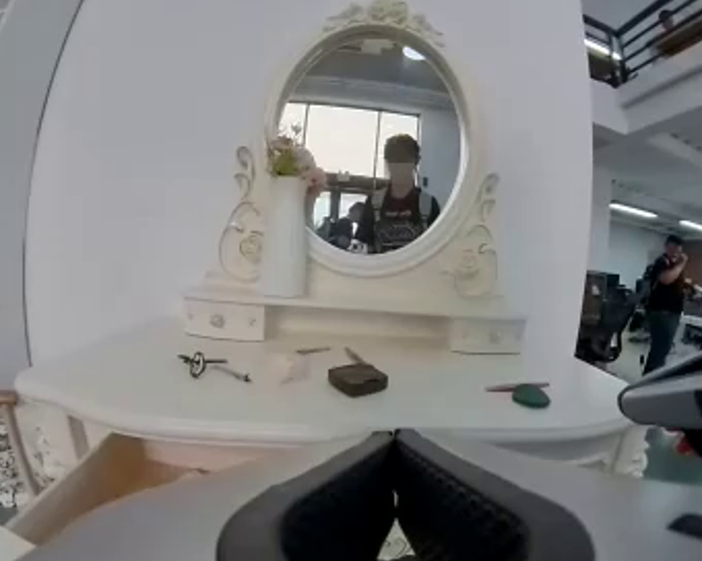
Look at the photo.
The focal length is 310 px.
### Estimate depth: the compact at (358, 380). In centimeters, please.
39.9 cm from the camera.

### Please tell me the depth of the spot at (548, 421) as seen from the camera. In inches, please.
That's 12.7 in.

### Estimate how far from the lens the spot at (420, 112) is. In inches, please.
I'd say 27.5 in.

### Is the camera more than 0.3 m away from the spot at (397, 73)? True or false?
True

